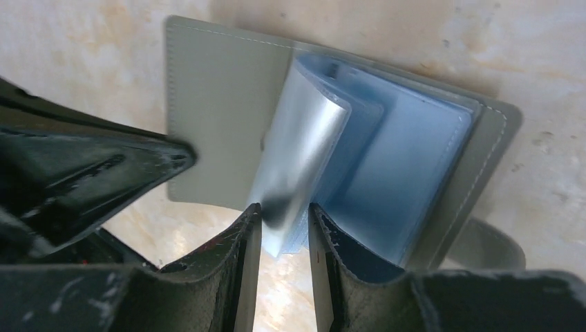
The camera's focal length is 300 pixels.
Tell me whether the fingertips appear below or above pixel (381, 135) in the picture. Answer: below
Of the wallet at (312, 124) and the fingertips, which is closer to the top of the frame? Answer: the wallet at (312, 124)
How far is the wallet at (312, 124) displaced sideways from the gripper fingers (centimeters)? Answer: right: 1.1 cm
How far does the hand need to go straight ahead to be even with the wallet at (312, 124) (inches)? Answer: 0.3 in
